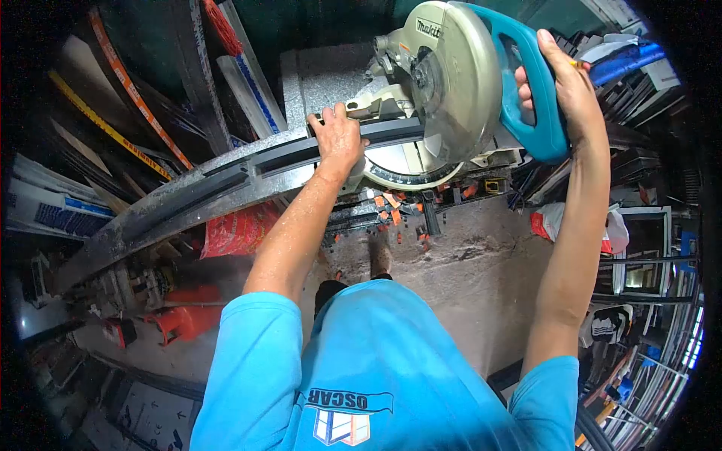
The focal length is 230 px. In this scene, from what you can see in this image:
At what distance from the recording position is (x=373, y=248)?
134.8cm

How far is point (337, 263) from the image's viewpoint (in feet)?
4.57

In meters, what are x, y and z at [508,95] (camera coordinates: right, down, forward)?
(0.203, -0.198, 0.222)

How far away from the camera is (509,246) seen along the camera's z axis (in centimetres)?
136.8

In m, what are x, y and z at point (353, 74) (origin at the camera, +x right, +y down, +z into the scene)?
(-0.020, -0.478, 0.542)

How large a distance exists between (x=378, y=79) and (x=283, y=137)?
0.28 meters

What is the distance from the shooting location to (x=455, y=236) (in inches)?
55.12

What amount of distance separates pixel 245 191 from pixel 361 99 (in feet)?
1.08

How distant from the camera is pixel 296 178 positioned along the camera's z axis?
49.6 centimetres

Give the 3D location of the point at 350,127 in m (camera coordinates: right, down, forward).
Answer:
(-0.020, -0.211, 0.397)

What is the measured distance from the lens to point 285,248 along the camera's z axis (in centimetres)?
26.3

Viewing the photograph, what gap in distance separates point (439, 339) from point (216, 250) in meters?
0.84

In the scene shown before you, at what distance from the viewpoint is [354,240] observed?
137.3 centimetres

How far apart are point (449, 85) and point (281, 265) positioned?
30.5 cm

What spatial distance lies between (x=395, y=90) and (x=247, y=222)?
708mm

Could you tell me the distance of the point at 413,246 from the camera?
139.3cm

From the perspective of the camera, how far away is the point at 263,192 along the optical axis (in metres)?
0.48
